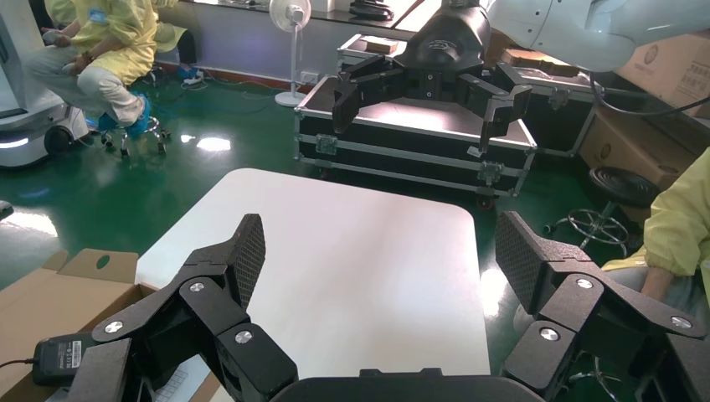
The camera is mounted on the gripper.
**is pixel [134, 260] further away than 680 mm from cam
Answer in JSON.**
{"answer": false}

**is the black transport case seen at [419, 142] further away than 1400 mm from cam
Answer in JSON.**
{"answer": true}

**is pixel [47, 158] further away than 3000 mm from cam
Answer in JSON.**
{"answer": false}

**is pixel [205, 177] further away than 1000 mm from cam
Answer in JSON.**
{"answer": true}

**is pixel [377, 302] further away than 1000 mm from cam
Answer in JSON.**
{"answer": false}

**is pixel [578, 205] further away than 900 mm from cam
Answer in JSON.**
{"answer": true}

